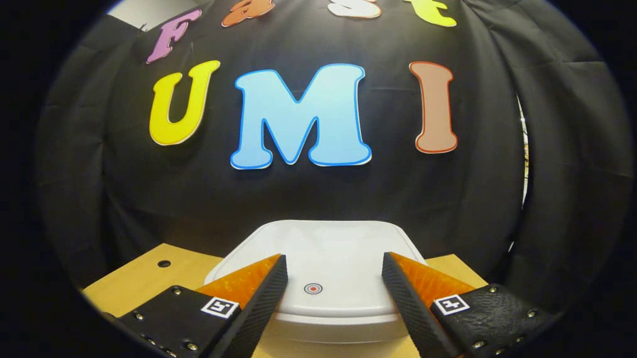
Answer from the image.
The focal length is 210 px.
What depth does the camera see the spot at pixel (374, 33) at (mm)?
422
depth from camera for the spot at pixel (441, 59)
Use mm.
413
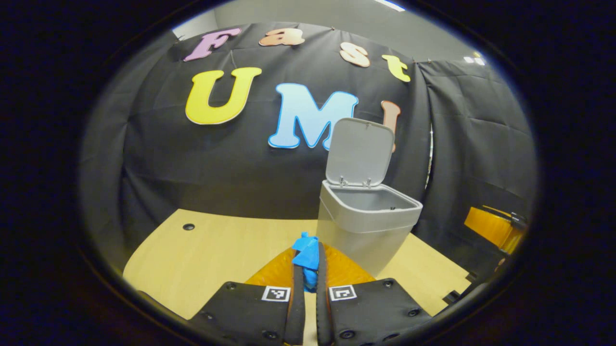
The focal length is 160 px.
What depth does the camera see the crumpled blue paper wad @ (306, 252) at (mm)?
110
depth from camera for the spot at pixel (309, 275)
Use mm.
85
